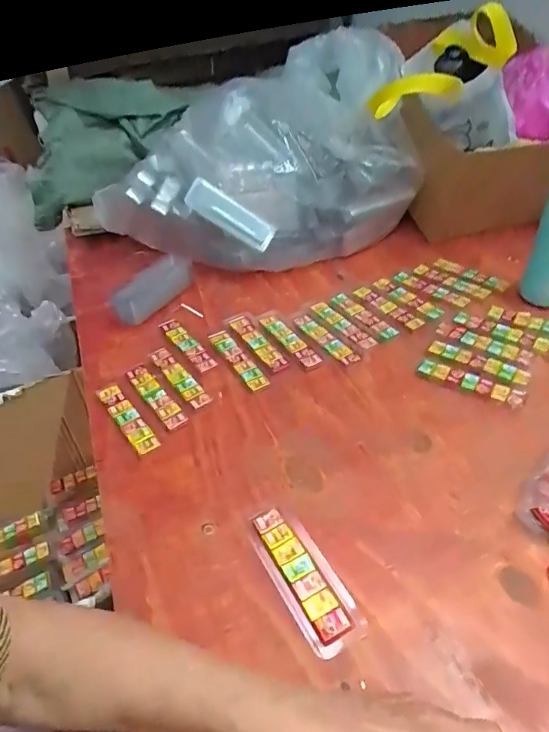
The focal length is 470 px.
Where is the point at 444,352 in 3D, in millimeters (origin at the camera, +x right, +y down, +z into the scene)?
(216, -18, 599)

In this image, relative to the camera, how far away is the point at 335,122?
67.2cm

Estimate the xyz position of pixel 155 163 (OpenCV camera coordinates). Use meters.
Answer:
(-0.189, -0.321, 0.749)

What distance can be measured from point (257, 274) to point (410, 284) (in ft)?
0.789

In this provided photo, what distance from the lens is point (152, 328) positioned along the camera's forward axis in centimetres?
67.1

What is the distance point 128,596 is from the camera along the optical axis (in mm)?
398

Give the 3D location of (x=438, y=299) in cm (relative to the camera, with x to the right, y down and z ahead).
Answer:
(23.7, -9.6, 68.1)

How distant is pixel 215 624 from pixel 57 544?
1.533 ft

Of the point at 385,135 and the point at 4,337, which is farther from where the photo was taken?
the point at 4,337

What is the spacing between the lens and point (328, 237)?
0.760m

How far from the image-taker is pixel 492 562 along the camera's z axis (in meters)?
0.403

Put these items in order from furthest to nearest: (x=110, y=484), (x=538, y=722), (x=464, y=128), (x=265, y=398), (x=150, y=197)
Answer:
1. (x=150, y=197)
2. (x=464, y=128)
3. (x=265, y=398)
4. (x=110, y=484)
5. (x=538, y=722)

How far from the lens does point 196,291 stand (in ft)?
2.406

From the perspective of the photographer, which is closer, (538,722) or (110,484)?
(538,722)

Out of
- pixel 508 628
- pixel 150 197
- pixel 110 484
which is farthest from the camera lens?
pixel 150 197

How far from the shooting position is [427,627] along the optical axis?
367 mm

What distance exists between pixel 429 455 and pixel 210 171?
0.595 metres

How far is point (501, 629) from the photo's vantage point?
362 mm

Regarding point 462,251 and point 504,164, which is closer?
point 504,164

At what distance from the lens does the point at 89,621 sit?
11.84 inches

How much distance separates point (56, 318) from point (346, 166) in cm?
69.8

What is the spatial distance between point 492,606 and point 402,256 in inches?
22.09

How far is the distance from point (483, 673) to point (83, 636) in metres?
0.278
